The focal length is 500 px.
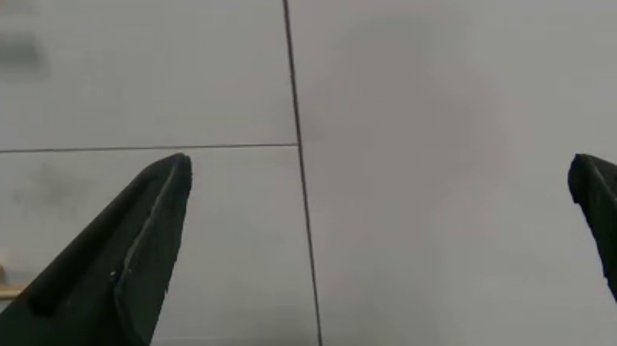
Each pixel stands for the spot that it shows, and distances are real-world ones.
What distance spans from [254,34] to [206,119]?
0.217 ft

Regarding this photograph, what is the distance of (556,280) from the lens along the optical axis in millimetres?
434

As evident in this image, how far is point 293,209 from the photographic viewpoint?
0.371 metres

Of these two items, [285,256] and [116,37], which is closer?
[116,37]

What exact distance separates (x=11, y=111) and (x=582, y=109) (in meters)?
0.349

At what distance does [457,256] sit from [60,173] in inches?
11.84

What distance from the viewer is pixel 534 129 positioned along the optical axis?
0.320 metres

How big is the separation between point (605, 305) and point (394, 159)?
292 mm

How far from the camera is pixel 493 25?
27.1 cm

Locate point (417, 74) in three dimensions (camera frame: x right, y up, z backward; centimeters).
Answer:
(6.5, 5.8, -29.4)

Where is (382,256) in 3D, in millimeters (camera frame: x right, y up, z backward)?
(61, -68, -410)

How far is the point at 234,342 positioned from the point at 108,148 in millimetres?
255

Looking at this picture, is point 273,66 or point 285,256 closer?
point 273,66

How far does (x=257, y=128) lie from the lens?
322 millimetres

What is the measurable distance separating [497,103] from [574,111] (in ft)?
0.169

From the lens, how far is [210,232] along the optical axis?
38.9 centimetres

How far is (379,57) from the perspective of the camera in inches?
11.28

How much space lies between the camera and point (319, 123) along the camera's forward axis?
0.319 metres

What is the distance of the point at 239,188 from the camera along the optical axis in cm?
35.7

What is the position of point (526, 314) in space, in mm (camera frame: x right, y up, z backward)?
(211, -137, -472)

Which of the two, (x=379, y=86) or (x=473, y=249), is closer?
(x=379, y=86)
